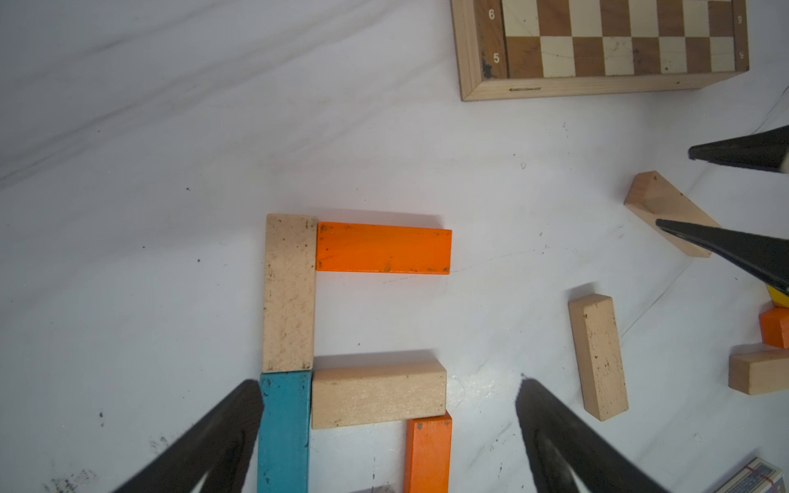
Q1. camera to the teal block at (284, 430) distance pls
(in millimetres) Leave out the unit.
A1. 167

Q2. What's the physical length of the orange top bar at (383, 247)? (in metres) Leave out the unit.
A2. 0.09

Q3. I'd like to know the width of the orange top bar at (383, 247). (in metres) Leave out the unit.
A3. 0.03

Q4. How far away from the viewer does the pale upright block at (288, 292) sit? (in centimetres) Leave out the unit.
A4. 17

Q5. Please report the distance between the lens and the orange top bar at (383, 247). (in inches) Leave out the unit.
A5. 7

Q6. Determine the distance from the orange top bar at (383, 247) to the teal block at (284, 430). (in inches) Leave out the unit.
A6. 5

